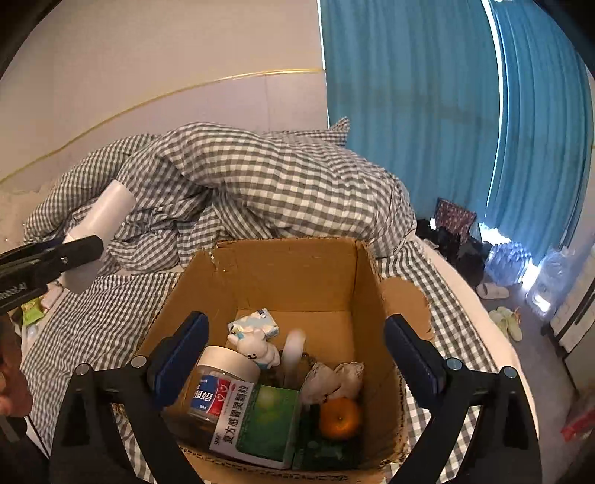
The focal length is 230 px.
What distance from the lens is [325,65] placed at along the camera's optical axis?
1013 mm

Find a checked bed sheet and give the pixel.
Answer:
(100,319)

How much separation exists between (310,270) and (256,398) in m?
0.204

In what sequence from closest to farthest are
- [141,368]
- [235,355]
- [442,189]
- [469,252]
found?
[141,368]
[235,355]
[469,252]
[442,189]

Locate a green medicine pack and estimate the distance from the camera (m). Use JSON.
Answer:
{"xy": [260, 424], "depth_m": 0.178}

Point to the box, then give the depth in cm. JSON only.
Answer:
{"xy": [282, 271], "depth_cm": 35.8}

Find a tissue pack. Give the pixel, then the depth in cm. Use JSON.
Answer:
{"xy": [255, 324], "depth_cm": 36.1}

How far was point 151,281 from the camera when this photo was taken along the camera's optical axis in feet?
1.678

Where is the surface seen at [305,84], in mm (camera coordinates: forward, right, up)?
(1048, 43, 928)

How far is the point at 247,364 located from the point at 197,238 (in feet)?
1.175

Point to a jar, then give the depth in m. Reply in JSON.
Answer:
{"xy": [219, 387], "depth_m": 0.232}

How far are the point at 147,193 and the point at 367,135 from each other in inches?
51.22

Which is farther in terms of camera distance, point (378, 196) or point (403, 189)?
point (403, 189)

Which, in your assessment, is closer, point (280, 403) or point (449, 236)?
point (280, 403)

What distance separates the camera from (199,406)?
0.683ft

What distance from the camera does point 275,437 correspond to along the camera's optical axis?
0.167m

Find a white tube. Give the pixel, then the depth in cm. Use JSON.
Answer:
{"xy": [293, 352], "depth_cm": 31.5}

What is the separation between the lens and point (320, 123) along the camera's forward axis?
3.882ft

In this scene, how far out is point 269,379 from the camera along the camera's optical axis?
0.294 m

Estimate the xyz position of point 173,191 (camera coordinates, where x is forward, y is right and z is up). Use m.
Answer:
(0.459, -0.284, 0.134)

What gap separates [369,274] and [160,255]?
0.518 m

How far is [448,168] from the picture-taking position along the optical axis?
4.736 feet

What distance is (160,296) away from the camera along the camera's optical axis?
0.469 metres
